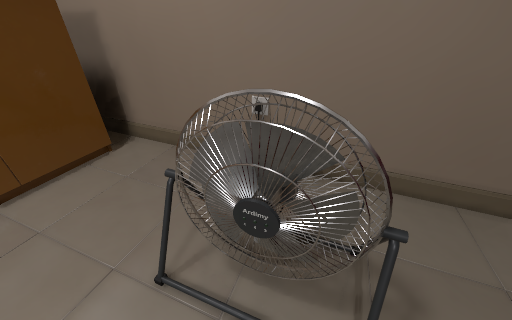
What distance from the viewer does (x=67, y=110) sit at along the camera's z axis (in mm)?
979

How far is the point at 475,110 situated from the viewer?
0.715 m

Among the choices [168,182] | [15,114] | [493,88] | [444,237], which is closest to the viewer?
[168,182]

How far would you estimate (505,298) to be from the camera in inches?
22.81

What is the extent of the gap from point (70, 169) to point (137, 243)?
69.6cm

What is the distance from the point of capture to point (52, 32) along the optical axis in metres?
0.874

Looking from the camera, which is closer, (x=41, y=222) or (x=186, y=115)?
(x=41, y=222)

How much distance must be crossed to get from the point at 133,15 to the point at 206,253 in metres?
1.133

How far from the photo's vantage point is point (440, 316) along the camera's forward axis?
1.771ft

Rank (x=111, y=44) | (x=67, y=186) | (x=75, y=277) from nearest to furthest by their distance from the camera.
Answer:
(x=75, y=277)
(x=67, y=186)
(x=111, y=44)

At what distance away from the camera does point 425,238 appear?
74.4cm

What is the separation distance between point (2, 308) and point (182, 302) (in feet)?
1.509

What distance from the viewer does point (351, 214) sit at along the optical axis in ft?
1.326

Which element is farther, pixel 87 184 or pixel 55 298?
pixel 87 184

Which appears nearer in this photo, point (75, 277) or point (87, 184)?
point (75, 277)

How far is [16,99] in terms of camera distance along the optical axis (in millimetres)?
815

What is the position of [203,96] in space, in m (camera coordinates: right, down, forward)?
(-0.272, -0.329, 1.081)

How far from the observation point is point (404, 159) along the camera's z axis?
0.876m

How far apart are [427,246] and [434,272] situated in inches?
3.93

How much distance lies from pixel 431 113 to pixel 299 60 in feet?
1.729

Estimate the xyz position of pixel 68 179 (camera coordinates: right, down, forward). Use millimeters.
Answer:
(-904, 94, 1005)

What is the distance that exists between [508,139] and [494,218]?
332 mm

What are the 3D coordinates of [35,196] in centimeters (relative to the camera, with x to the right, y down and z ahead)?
(-95.2, 15.8, 90.0)
